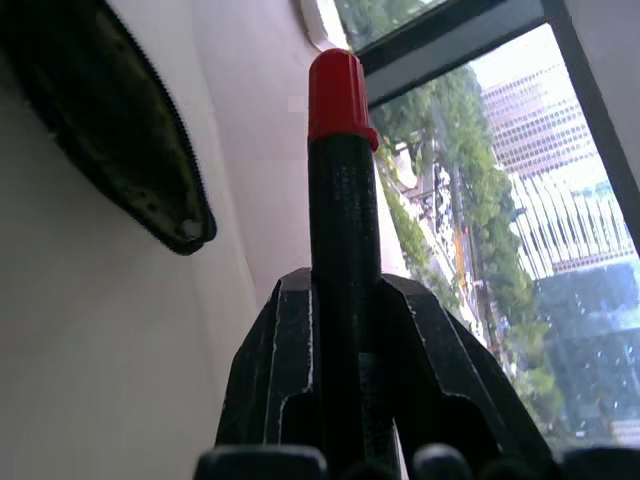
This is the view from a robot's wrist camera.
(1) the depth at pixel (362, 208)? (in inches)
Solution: 3.7 inches
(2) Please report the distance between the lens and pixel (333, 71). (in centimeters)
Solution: 10.8 centimeters
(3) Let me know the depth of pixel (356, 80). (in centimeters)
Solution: 10.9 centimeters
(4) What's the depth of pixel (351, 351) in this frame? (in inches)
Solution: 3.1 inches
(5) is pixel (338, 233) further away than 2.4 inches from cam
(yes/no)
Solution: Yes
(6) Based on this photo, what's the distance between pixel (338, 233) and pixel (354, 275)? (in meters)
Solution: 0.011 meters
